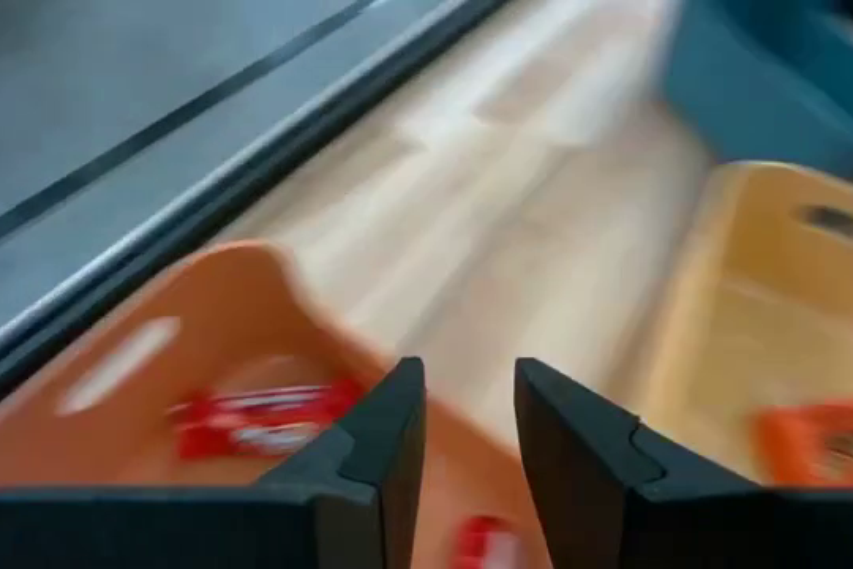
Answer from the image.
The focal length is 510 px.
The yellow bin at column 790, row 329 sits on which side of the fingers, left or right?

right

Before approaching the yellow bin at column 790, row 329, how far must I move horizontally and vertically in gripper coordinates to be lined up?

right by 7.8 in, down by 2.6 in

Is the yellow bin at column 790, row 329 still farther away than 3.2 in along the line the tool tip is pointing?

yes

